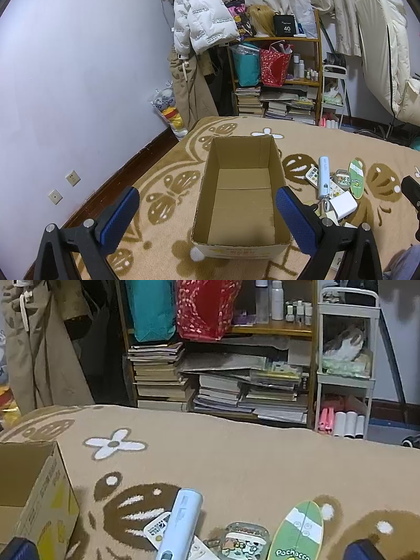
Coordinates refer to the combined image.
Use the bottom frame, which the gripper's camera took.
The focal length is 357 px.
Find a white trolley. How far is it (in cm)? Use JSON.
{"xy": [345, 366], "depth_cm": 106.1}
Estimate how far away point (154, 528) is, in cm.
40.2
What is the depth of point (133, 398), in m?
1.41
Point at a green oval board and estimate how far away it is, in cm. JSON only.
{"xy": [296, 557], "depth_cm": 36.2}
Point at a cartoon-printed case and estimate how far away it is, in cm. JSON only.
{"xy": [241, 545], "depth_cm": 36.6}
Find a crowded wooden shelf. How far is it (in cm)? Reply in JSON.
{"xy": [274, 329], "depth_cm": 111.8}
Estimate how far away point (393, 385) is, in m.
1.30
